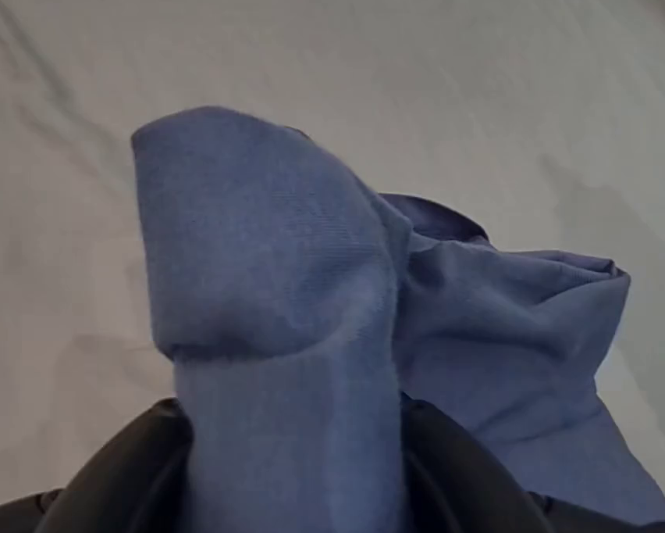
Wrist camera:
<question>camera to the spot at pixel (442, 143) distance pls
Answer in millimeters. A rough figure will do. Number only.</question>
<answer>267</answer>
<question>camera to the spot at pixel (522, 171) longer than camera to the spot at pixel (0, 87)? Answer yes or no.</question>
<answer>Yes</answer>
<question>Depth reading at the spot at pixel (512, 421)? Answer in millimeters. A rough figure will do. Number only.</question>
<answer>182</answer>
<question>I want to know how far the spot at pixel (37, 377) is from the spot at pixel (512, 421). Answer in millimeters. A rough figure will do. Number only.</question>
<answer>200</answer>
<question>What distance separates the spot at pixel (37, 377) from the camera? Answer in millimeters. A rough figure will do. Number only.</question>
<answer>151</answer>
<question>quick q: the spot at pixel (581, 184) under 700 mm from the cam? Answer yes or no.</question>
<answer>Yes</answer>
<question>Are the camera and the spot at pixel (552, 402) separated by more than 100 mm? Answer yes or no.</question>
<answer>Yes</answer>
